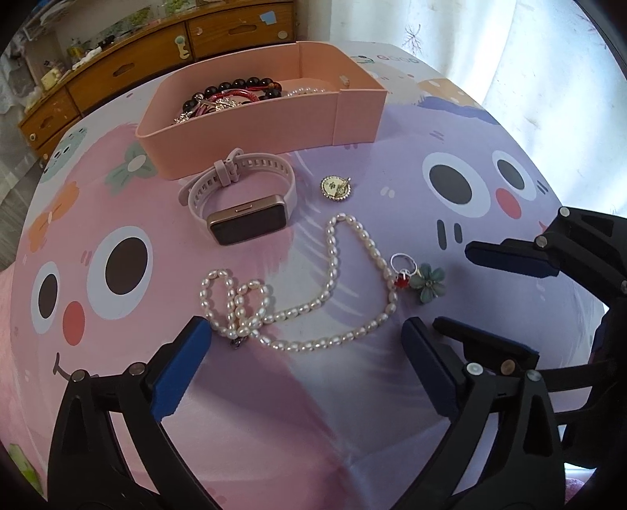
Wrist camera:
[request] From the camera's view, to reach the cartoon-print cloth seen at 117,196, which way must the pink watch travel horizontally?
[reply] Left
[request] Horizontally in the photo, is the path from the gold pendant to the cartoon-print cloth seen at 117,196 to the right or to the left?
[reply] Left
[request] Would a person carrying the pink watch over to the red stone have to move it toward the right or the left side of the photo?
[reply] Right
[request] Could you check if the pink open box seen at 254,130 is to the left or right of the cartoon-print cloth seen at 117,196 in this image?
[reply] Right
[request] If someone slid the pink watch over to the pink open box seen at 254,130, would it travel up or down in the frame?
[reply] Up
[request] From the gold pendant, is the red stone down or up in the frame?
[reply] Down
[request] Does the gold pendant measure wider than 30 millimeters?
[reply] No
